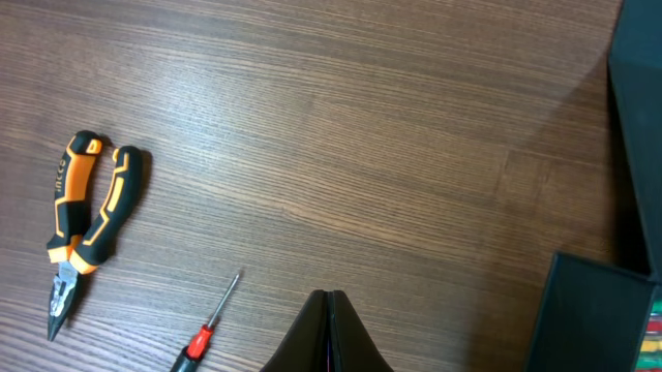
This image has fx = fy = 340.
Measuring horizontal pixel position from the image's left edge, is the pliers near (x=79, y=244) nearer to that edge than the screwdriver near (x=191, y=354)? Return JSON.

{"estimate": "yes"}

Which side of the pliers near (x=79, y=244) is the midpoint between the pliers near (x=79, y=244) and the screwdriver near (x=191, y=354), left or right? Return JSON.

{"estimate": "right"}

